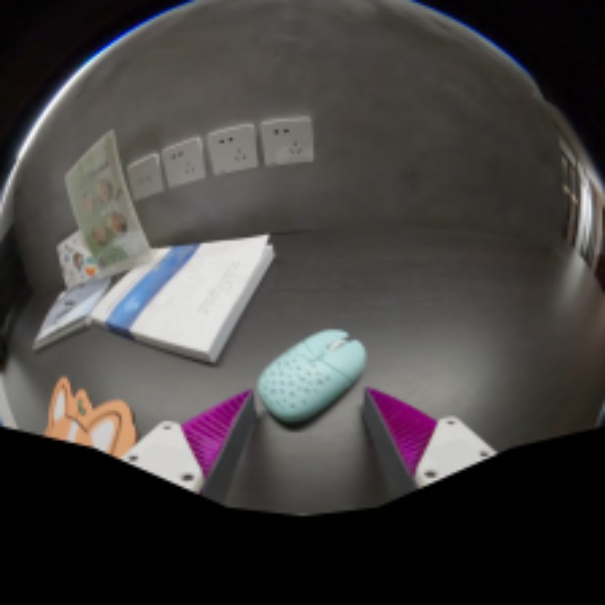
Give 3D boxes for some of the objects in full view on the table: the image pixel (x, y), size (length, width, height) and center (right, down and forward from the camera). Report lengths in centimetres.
mint green computer mouse: [306, 379]; [9.8, 5.5, 3.4]; [1.1, 6.5, 19.8] cm

